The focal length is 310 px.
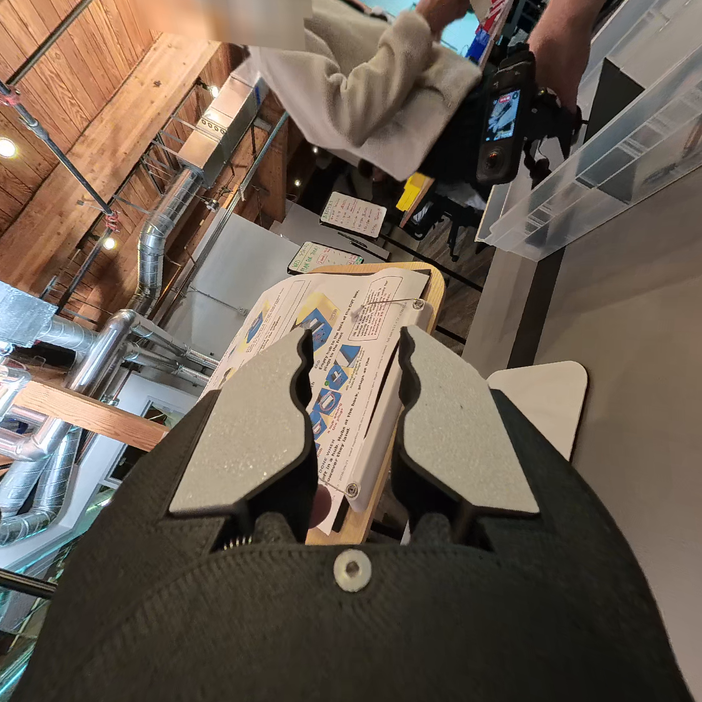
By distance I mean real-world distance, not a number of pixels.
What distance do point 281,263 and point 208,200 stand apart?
1.43 meters

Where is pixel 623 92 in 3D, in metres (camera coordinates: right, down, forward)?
(0.340, -0.321, 0.387)

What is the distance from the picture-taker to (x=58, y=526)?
311.1cm

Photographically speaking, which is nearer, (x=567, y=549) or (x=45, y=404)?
(x=567, y=549)

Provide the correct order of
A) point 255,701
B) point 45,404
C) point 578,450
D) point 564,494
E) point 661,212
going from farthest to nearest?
point 45,404 > point 661,212 > point 578,450 > point 564,494 > point 255,701

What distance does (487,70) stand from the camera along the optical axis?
2.35 meters

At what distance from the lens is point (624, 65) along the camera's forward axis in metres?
0.39

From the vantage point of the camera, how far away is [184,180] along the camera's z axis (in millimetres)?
3069

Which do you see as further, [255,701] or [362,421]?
[362,421]

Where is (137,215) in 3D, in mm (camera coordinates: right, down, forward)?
(-2554, -1620, 3790)

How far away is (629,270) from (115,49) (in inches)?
159.22

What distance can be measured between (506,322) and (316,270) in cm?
30.7

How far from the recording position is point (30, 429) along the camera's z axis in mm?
2700

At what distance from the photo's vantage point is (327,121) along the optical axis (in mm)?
725

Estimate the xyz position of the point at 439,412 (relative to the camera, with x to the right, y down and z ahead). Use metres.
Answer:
(0.024, 0.017, 0.083)

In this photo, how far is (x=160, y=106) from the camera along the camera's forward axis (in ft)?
9.38

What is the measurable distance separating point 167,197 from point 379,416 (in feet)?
11.72

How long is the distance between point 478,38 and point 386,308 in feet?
11.23

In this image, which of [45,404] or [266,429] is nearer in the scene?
[266,429]

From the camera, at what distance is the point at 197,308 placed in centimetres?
443.5

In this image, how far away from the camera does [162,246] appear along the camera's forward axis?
3059 mm

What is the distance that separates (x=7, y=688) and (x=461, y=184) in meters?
7.55

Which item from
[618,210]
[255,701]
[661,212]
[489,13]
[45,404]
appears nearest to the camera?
[255,701]
